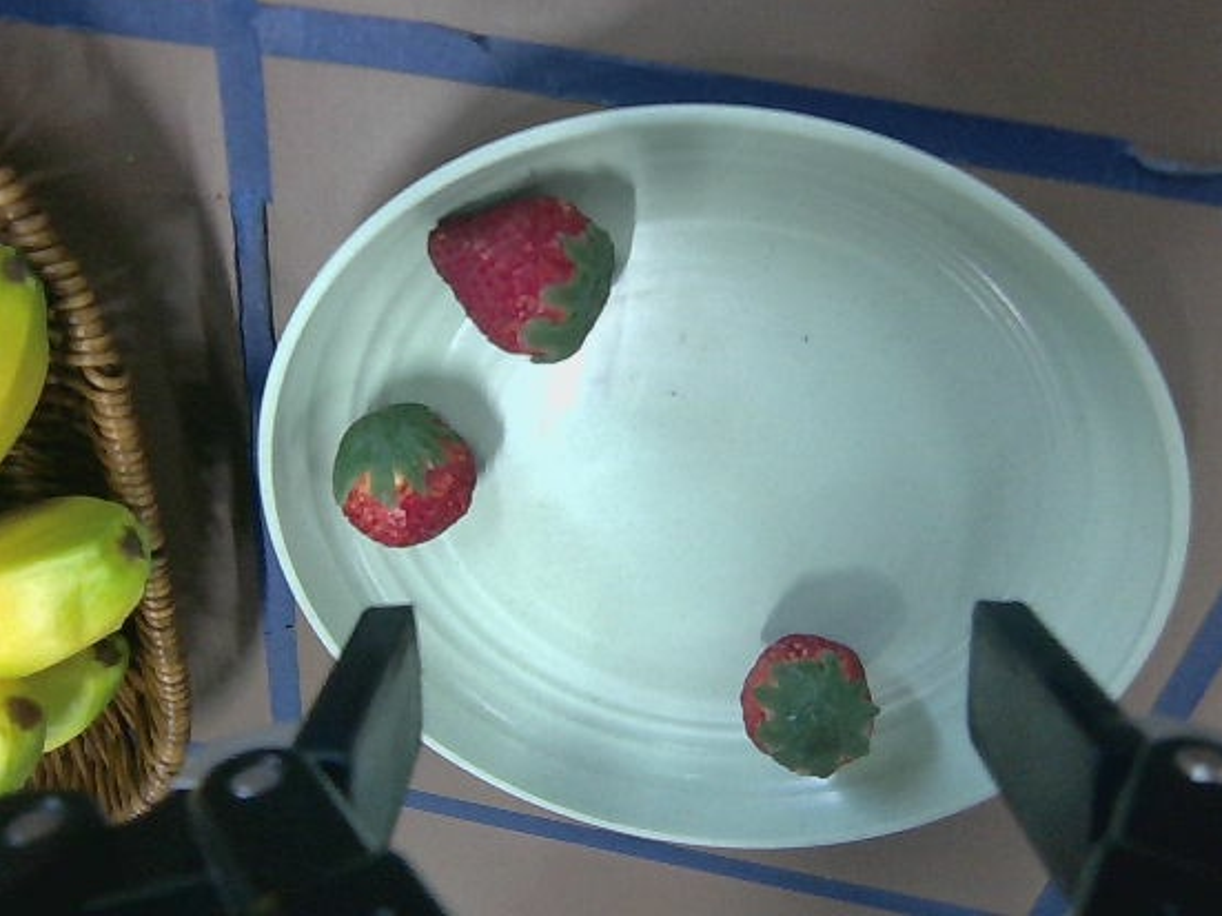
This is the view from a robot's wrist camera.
With a single light equally far from each, which of the strawberry at (528, 262) or the plate at (854, 406) would shade a bigger patch of the surface behind it? Return JSON.
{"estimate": "the plate"}

If a gripper can open just wide enough to grasp the plate at (854, 406), can it open wide enough to grasp the strawberry at (528, 262)? Return JSON.
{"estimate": "yes"}

